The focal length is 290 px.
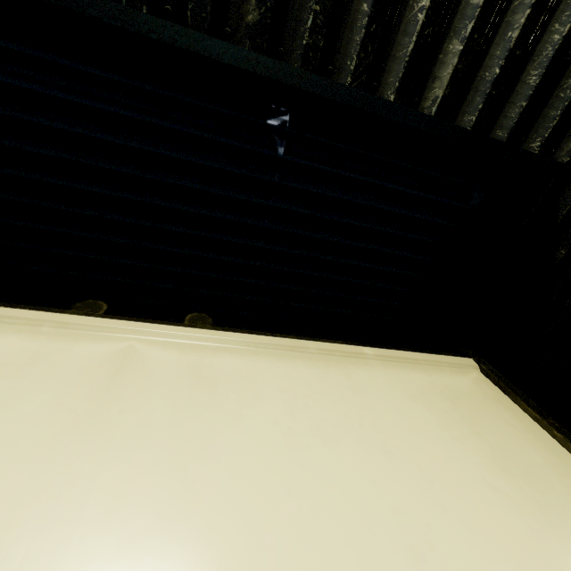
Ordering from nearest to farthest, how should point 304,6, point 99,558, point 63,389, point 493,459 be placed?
point 99,558 → point 63,389 → point 493,459 → point 304,6

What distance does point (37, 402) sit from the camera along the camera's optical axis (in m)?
0.60

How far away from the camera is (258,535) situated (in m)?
0.48

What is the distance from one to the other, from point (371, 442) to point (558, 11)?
144 centimetres

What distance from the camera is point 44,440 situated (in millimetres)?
536

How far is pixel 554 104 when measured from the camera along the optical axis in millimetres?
1054

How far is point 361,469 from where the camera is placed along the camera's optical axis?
0.64m

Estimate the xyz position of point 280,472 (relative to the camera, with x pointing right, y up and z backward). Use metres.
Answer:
(-0.01, -0.39, -0.59)

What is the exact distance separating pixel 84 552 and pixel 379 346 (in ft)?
3.23

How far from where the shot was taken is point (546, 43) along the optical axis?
3.12 ft

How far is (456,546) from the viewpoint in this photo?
54 centimetres

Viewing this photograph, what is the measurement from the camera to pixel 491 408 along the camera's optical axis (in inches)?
37.9

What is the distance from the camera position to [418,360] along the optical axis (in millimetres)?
1104

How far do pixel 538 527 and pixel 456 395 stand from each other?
0.39 metres

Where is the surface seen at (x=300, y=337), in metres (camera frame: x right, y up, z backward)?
(0.05, -0.19, -1.05)

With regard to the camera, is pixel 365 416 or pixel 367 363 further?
pixel 367 363

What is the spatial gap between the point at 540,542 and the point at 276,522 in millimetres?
561

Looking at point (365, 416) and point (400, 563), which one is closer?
point (400, 563)

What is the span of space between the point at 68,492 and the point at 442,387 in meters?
1.06

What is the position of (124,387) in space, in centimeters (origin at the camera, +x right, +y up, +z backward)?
(-39, -24, -68)

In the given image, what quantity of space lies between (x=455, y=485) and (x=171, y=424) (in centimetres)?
66

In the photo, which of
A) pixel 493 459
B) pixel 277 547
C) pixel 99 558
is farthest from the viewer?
pixel 493 459

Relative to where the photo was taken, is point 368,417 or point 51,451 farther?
point 368,417
